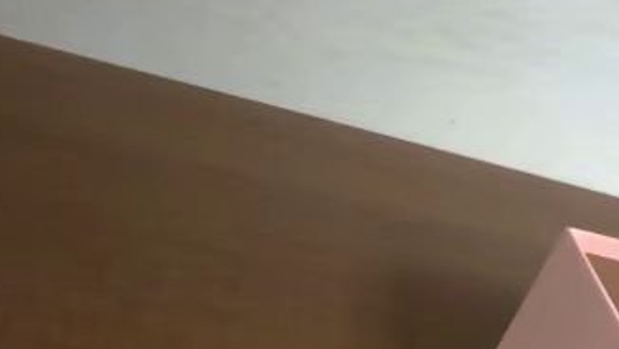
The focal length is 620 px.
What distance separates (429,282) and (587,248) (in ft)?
0.42

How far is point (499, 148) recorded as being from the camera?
636 mm

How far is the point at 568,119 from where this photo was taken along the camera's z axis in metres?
0.62

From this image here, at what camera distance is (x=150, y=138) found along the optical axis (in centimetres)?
50.5

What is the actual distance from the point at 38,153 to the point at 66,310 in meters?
0.17

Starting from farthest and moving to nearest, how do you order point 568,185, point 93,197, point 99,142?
point 568,185, point 99,142, point 93,197

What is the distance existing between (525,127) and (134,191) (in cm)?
39.6

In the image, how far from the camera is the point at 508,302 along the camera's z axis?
1.410 ft

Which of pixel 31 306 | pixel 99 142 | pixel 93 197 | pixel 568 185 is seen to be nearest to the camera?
pixel 31 306

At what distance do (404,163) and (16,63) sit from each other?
37.0 centimetres

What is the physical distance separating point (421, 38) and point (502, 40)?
0.251ft

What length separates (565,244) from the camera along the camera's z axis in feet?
1.07

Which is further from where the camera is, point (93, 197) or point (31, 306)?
point (93, 197)

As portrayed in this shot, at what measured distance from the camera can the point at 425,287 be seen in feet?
1.38

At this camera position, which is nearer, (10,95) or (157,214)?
(157,214)

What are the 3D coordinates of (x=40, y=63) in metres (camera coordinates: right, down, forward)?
(-0.250, -0.103, 0.577)

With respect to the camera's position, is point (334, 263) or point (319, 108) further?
point (319, 108)

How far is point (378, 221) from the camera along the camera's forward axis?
484 millimetres

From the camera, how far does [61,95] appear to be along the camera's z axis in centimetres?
53.5

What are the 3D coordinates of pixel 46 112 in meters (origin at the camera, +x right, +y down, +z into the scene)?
(-0.214, -0.050, 0.503)

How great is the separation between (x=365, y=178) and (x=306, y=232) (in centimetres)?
11.5

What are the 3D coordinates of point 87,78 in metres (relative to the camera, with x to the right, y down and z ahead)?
(-0.205, -0.089, 0.574)

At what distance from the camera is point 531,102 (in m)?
0.61
